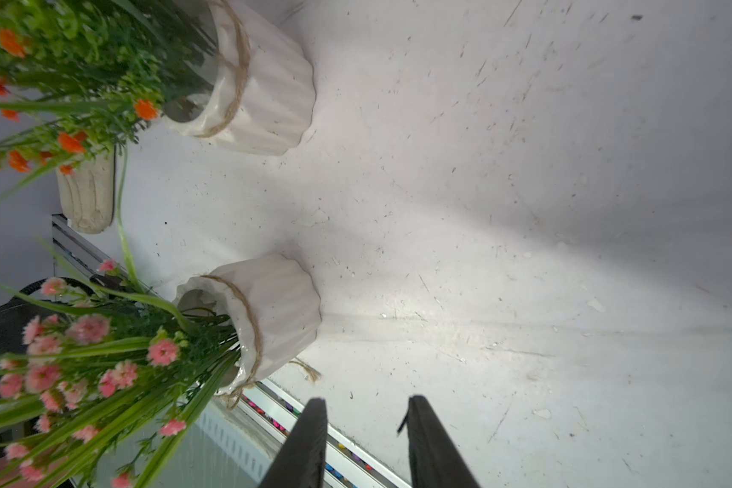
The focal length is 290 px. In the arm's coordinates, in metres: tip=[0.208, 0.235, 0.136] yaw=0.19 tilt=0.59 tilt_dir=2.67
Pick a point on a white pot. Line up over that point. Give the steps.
White pot: at (271, 121)
Going straight down, the gripper lands at: (447, 308)
Offset right in the image ≈ -0.119 m
Offset up in the image ≈ 0.122 m
Image right, in the arm's axes = (cos(yaw), sin(yaw)) = (cos(0.19), sin(0.19)) = (0.982, 0.189)
Image up, in the arm's axes = (-sin(yaw), cos(yaw)) = (-0.189, 0.982)
Move = offset right × image right + offset up × image up = -0.119 × (0.982, 0.189) + 0.122 × (-0.189, 0.982) = (-0.140, 0.097) m
Goal = tip + move = (0.208, 0.235) + (-0.140, 0.097) = (0.068, 0.332) m
Length of the move = √((-0.140)² + 0.097²) = 0.170 m
Lined up already (within 0.02 m)? 0.170 ≥ 0.02, so no
